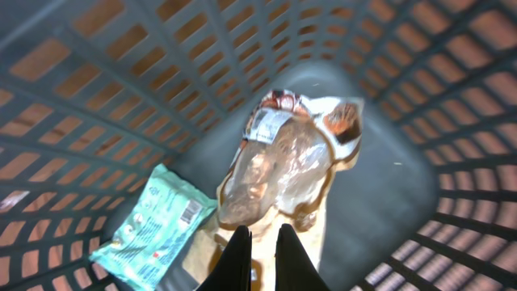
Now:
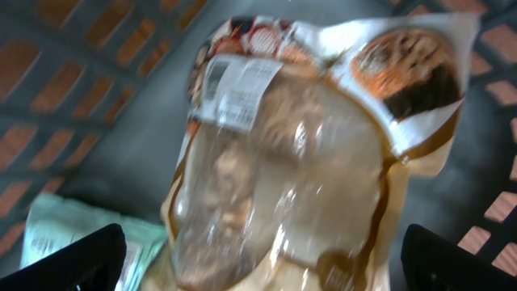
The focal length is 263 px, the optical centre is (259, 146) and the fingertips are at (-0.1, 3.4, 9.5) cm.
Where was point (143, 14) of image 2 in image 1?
[239, 84]
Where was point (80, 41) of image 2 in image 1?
[212, 93]
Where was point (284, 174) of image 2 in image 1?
[284, 166]
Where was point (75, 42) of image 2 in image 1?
[211, 93]
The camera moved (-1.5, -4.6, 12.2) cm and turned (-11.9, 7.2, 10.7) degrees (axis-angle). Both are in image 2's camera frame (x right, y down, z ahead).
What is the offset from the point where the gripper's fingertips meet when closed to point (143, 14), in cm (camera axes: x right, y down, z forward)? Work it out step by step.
Match in image 1: (239, 84)
Lens distortion: small
With the camera's turn undone = (239, 84) rotated by (11.9, -7.2, -10.7) degrees = (185, 29)
Disparity in x = 185 − 143 = 42 px
Pixels from centre = 185 − 259 = -74 px
Depth = (focal length × move right − pixels from centre × move ahead) / disparity = (263 × (-1.5) − (-74) × 12.2) / 42 = (-394.5 − (-902.8)) / 42 = 508.3 / 42 = 12.1 cm
Right of the camera = (x − centre x) × depth / focal length = (143 − 259) × 12.1 / 263 = -5.3 cm
Down from the camera = (y − centre y) × depth / focal length = (14 − 146) × 12.1 / 263 = -6.1 cm
From the fingertips = (right, down, depth) − fingertips = (-5.3, -6.1, 12.1) − (-0.1, 3.4, 9.5) = (-5.2, -9.5, 2.6) cm
If I closed now, would that point be between the fingertips? no
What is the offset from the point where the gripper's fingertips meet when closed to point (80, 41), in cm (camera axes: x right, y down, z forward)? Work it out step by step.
Match in image 1: (212, 93)
Lens distortion: small
With the camera's turn undone = (212, 93) rotated by (11.9, -7.2, -10.7) degrees = (157, 44)
Disparity in x = 157 − 80 = 77 px
Pixels from centre = 157 − 259 = -102 px
Depth = (focal length × move right − pixels from centre × move ahead) / disparity = (263 × (-1.5) − (-102) × 12.2) / 77 = (-394.5 − (-1244.4)) / 77 = 849.9 / 77 = 11.0 cm
Right of the camera = (x − centre x) × depth / focal length = (80 − 259) × 11.0 / 263 = -7.5 cm
Down from the camera = (y − centre y) × depth / focal length = (41 − 146) × 11.0 / 263 = -4.4 cm
From the fingertips = (right, down, depth) − fingertips = (-7.5, -4.4, 11.0) − (-0.1, 3.4, 9.5) = (-7.4, -7.8, 1.5) cm
If I closed now, would that point be between the fingertips? no
